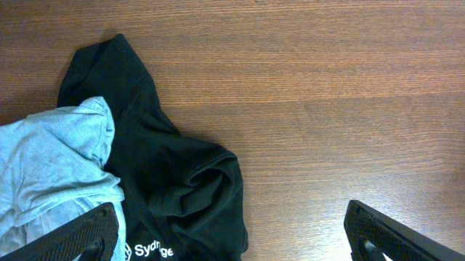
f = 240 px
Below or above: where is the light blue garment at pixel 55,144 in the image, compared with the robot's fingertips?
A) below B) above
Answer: B
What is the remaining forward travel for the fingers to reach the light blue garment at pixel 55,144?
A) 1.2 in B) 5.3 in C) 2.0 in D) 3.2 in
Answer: B
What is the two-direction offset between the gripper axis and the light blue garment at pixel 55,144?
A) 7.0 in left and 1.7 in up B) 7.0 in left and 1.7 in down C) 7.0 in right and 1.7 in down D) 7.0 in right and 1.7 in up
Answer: B
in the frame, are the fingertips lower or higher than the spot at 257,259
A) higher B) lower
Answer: A
